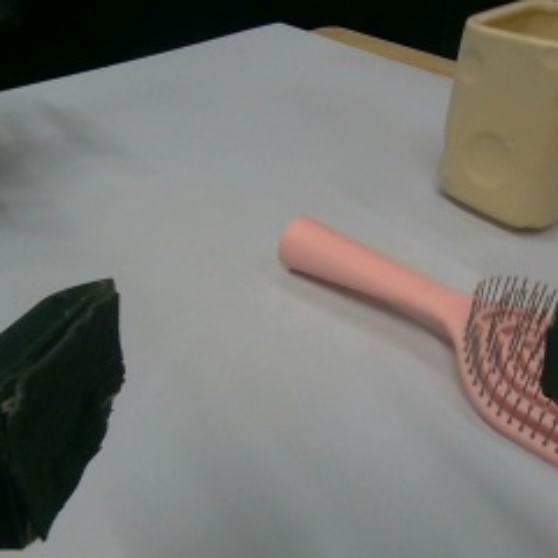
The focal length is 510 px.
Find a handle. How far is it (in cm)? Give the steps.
Position in the image: (324, 254)
Edges: (285, 235), (464, 324)
Span in the image = sqrt((464 - 285)**2 + (324 - 235)**2) = 200 px
Physical span ~ 10.1 cm
Distance from the camera = focal length * physical span / span in the image = 510 * 10.1 / 200 = 25.8 cm
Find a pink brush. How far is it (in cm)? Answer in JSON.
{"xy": [496, 319], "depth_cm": 22.2}
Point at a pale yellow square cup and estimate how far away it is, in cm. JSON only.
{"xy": [556, 56], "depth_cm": 24.1}
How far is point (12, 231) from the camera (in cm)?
33.0
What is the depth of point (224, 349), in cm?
24.7
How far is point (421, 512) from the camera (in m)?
0.184
